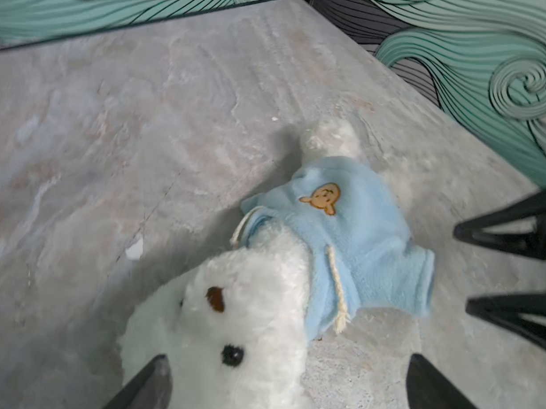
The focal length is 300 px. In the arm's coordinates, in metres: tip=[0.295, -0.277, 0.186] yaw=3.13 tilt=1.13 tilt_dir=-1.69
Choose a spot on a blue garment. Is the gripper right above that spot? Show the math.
Blue garment: pixel (334, 203)
Spot straight below the gripper: (246, 400)
Error right in the image ≈ 0.063 m
Error up in the image ≈ 0.128 m
Image right, in the arm's axes = (cos(yaw), sin(yaw)) = (cos(3.13), sin(3.13)) = (-1.000, 0.012)
Image up, in the arm's axes = (-sin(yaw), cos(yaw)) = (-0.012, -1.000)
Move = error right × image right + error up × image up = 0.063 × (-1.000, 0.012) + 0.128 × (-0.012, -1.000) = (-0.065, -0.127) m
New position = tip + move = (0.295, -0.277) + (-0.065, -0.127) = (0.230, -0.404) m
Distance to move = √((-0.065)² + (-0.127)²) = 0.143 m
Lined up (within 0.02 m)? 0.143 ≥ 0.02, so no
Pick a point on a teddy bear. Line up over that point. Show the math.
Teddy bear: pixel (326, 257)
Spot straight below the gripper: (246, 400)
Error right in the image ≈ 0.053 m
Error up in the image ≈ 0.085 m
Image right, in the arm's axes = (cos(yaw), sin(yaw)) = (cos(3.13), sin(3.13)) = (-1.000, 0.012)
Image up, in the arm's axes = (-sin(yaw), cos(yaw)) = (-0.012, -1.000)
Move = error right × image right + error up × image up = 0.053 × (-1.000, 0.012) + 0.085 × (-0.012, -1.000) = (-0.054, -0.084) m
New position = tip + move = (0.295, -0.277) + (-0.054, -0.084) = (0.241, -0.361) m
Distance to move = √((-0.054)² + (-0.084)²) = 0.100 m
Lined up already (within 0.02 m)? 0.100 ≥ 0.02, so no
